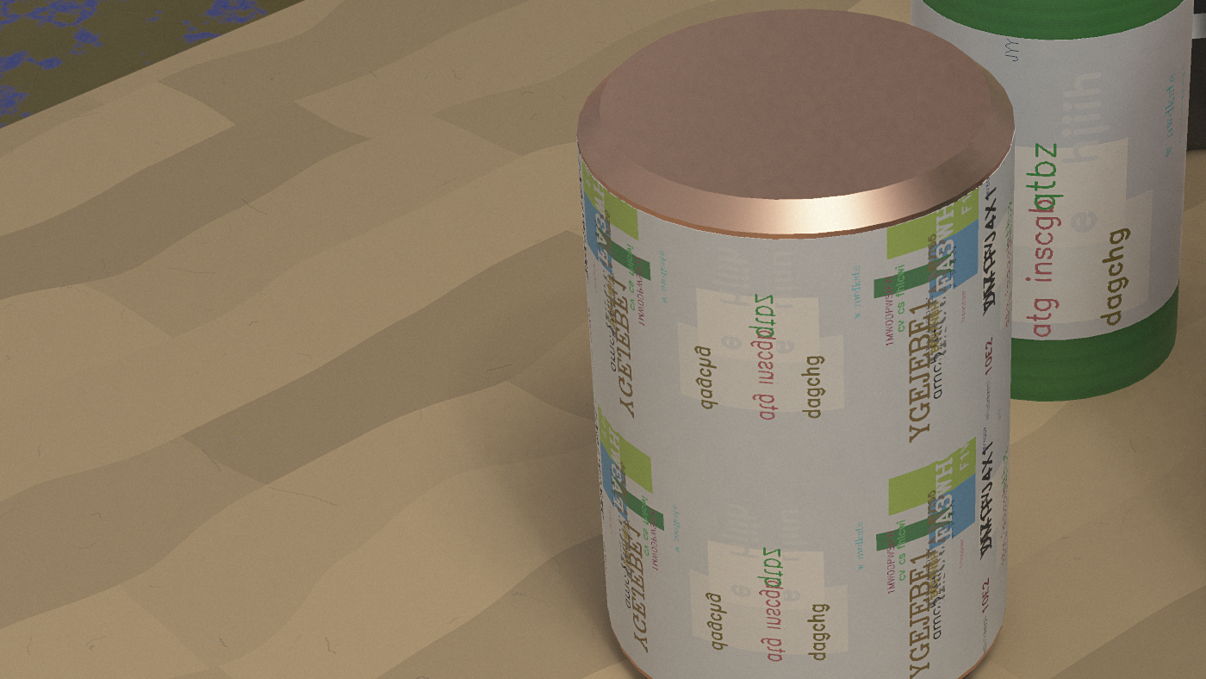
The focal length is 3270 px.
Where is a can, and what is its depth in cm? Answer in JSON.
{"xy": [801, 348], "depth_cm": 53.5}
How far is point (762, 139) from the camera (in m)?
0.541
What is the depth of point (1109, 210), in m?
0.643
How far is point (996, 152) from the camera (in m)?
0.540
